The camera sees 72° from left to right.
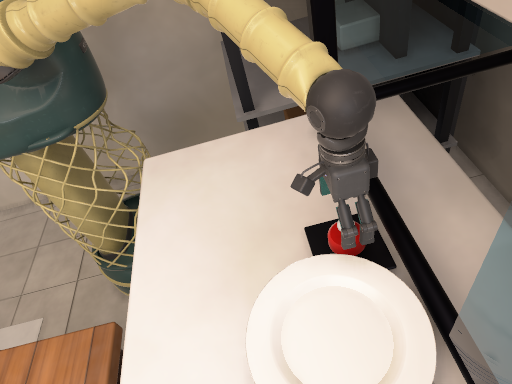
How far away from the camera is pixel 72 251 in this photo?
6.692 feet

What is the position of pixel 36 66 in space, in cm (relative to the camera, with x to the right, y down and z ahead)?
(-62.9, -36.0, 101.7)

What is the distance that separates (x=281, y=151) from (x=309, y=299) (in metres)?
0.467

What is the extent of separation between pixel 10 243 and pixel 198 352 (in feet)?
6.973

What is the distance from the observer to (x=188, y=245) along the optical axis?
0.788 m

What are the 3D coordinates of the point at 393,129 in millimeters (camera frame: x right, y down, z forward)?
(348, -158, 898)

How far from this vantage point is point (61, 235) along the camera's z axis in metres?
2.150

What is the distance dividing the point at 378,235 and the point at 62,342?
73.6 centimetres

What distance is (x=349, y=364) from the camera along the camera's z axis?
1.584ft

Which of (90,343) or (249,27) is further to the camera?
(90,343)

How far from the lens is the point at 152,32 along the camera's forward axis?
178.2cm

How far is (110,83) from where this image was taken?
1.933 meters

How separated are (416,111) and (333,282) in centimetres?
136.1

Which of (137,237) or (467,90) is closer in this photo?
(137,237)

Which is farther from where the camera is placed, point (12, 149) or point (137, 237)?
point (12, 149)

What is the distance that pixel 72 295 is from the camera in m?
1.829

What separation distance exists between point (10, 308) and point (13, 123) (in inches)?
50.41

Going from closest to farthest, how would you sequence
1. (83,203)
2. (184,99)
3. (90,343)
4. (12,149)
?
1. (90,343)
2. (12,149)
3. (83,203)
4. (184,99)

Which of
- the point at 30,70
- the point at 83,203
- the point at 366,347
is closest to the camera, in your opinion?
the point at 366,347

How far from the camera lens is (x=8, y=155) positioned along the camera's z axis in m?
1.116

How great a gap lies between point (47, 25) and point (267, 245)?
26.08 inches

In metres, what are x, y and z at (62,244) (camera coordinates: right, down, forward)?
(-1.144, 0.310, 2.096)

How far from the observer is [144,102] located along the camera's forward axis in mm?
2042
